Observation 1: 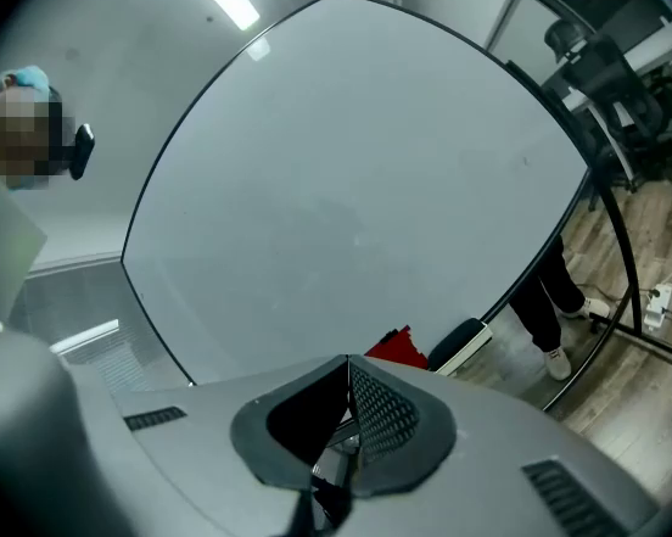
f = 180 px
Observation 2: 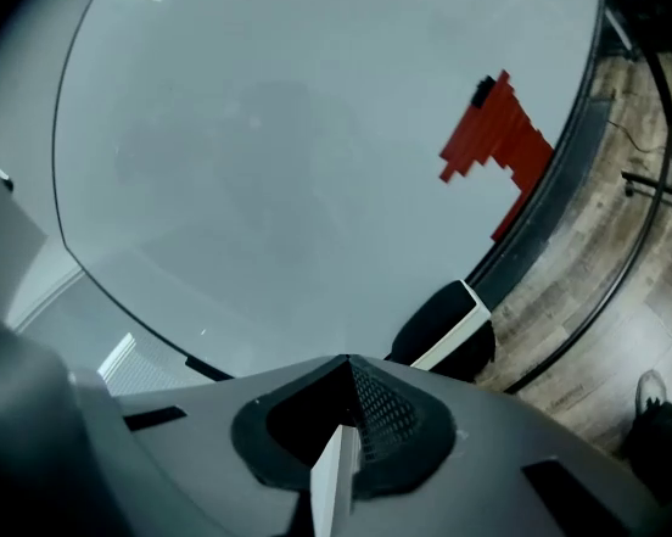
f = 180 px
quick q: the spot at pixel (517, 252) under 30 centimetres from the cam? Yes
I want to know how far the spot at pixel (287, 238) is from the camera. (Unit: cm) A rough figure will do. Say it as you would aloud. Fifteen centimetres
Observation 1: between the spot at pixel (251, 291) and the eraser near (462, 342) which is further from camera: The spot at pixel (251, 291)
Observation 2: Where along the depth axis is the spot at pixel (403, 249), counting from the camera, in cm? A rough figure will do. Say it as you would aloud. Fifteen centimetres
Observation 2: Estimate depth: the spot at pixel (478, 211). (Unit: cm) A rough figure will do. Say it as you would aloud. Thirteen centimetres
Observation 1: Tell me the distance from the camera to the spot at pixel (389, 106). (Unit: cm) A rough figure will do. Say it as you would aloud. Twenty-four centimetres
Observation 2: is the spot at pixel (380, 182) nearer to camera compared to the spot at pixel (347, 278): Yes
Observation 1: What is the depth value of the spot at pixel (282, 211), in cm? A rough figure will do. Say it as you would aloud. Twenty-nine centimetres
